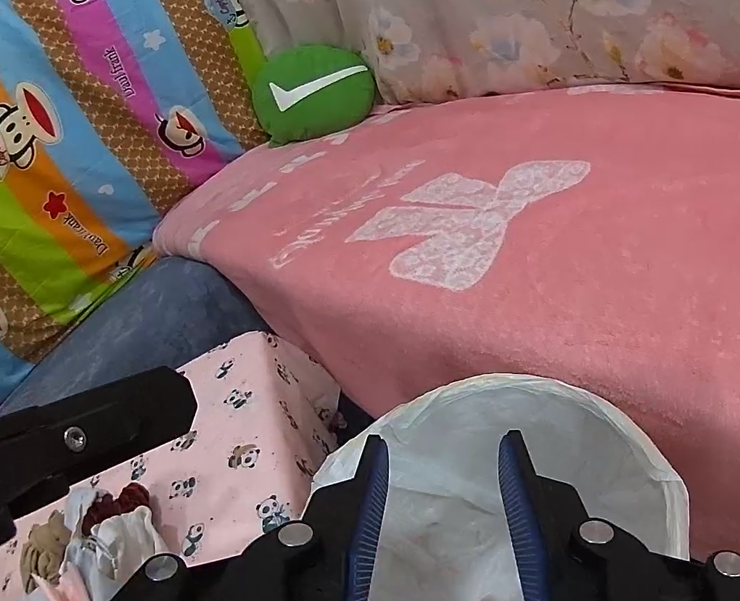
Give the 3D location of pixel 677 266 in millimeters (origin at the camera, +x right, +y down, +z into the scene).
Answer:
(239, -32, 294)

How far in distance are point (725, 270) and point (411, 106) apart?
99.6 cm

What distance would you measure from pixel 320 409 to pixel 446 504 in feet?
0.812

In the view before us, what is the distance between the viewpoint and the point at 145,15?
0.888m

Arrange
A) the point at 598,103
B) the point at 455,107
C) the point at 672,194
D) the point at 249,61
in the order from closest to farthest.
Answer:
the point at 672,194 → the point at 598,103 → the point at 455,107 → the point at 249,61

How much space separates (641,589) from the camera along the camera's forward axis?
0.053m

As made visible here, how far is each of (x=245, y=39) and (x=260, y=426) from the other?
116.9cm

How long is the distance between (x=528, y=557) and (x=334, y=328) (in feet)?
1.448

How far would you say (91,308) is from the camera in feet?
3.291

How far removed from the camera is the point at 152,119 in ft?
3.265

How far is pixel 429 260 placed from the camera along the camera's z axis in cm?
42.7

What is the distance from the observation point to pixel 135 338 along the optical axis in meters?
0.771

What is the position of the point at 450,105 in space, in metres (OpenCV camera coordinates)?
(0.170, -0.449, 0.951)

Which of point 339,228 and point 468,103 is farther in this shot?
point 468,103

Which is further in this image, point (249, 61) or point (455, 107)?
point (249, 61)

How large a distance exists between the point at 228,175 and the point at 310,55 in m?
0.419

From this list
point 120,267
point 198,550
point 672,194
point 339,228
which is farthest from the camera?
point 120,267

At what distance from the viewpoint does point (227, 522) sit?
12.69 inches

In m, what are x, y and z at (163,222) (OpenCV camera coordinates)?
(-0.548, -0.212, 1.089)

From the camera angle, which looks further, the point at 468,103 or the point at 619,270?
the point at 468,103

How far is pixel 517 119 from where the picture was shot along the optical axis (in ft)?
2.293

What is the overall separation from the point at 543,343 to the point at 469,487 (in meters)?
0.152

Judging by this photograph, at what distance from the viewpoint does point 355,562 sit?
0.077 metres
